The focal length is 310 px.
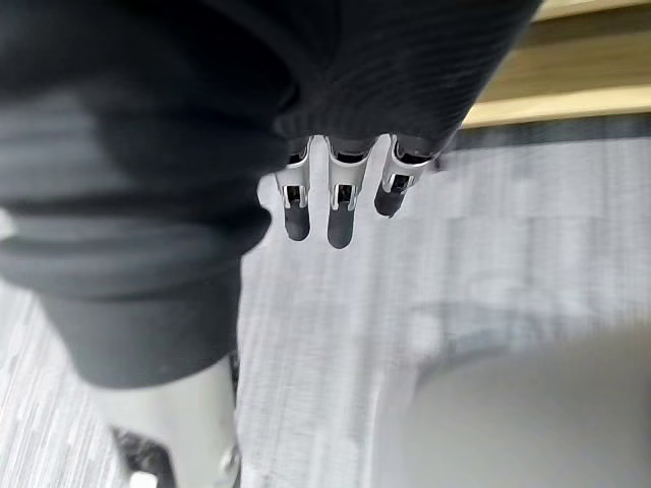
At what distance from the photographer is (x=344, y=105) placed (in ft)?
0.22

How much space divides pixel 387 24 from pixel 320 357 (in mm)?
611

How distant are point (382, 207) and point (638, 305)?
1.661 feet

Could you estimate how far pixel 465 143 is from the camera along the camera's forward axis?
589 mm

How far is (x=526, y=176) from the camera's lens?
53.3 centimetres

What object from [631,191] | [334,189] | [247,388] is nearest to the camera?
[334,189]

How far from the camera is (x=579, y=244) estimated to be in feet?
1.57

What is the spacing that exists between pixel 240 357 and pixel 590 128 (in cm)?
79.0

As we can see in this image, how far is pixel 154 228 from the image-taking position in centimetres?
4.5

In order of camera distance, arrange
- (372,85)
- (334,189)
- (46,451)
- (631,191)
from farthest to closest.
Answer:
(46,451) → (631,191) → (334,189) → (372,85)

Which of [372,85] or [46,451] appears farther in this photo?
[46,451]

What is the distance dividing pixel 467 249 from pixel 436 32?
0.55m

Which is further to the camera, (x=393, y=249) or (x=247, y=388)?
(x=247, y=388)

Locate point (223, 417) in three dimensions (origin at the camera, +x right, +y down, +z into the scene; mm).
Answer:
(-18, 32, 62)

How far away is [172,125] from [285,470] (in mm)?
695

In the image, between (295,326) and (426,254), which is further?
(295,326)

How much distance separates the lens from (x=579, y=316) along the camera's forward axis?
0.46 meters

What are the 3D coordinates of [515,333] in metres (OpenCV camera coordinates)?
(0.320, 0.124, 0.487)

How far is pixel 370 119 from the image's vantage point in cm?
7.4

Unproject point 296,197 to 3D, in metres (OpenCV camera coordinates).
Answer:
(-0.009, -0.029, 0.149)

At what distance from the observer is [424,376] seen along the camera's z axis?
52.6 cm

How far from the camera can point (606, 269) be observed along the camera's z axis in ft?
1.50

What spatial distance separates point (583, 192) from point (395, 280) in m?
0.33
